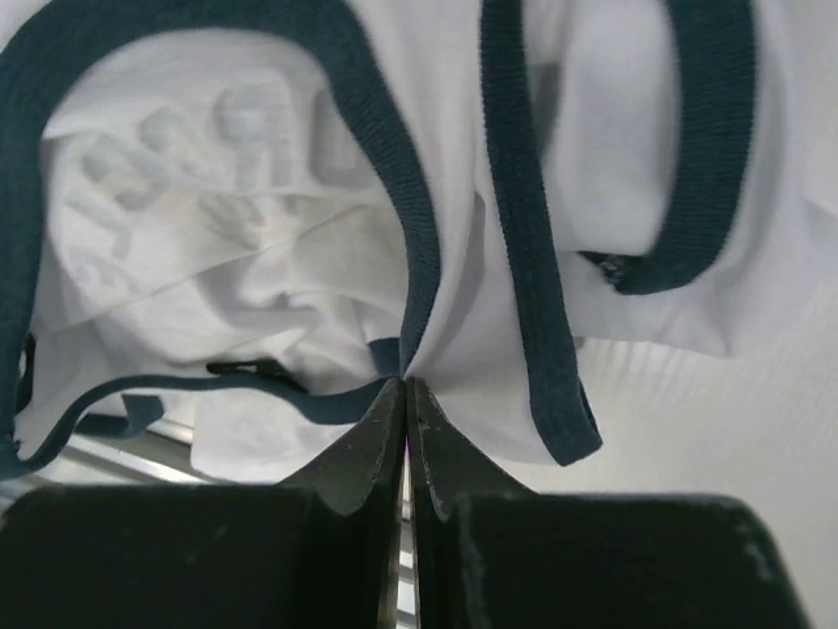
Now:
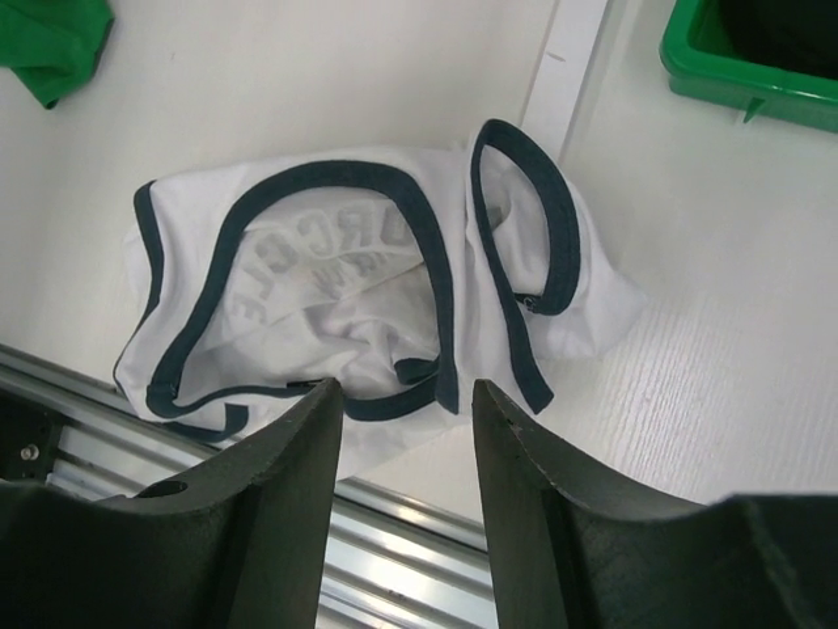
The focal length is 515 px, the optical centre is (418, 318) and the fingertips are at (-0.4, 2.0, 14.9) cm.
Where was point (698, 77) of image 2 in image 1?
out of view
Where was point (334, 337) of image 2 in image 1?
[261, 311]
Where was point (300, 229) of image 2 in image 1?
[148, 142]
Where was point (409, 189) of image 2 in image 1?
[349, 40]
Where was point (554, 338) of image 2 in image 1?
[648, 317]
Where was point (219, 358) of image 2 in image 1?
[100, 332]
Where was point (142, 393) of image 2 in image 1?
out of view
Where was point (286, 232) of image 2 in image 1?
[126, 138]
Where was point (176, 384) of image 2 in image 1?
[11, 422]
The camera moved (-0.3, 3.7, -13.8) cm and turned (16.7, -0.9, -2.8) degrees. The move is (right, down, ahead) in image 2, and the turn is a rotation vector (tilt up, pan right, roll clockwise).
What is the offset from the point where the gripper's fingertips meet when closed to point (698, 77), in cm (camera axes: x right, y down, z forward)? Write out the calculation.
Same point in image 1: out of view, so can't triangulate
Depth by eye ≈ 27.0 cm
Right of the camera ≈ 14.9 cm
Down from the camera ≈ -12.8 cm
Offset = (right, down, depth) − fingertips = (14.9, -12.8, 27.0) − (-0.4, 2.0, 14.9) = (15.3, -14.8, 12.1) cm
Between the fingers? no
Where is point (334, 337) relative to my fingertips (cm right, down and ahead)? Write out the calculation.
Same point in image 1: (261, 311)
Lens distortion: small
Corrected for the turn = (261, 311) rotated by (-16.7, 0.9, 2.8) degrees = (261, 457)
Shift in y = 457 − 337 = 120 px
Pixels from centre = 457 − 318 = 139 px
Depth = (focal length × move down − pixels from centre × move ahead) / shift = (515 × 3.7 − 139 × (-13.8)) / 120 = (1905.5 − (-1918.2)) / 120 = 3823.7 / 120 = 31.9 cm
Right of the camera = (x − centre x) × depth / focal length = (334 − 418) × 31.9 / 515 = -5.2 cm
Down from the camera = (y − centre y) × depth / focal length = (337 − 318) × 31.9 / 515 = 1.2 cm
Offset = (right, down, depth) − fingertips = (-5.2, 1.2, 31.9) − (-0.4, 2.0, 14.9) = (-4.8, -0.8, 17.0) cm
Between the fingers? no
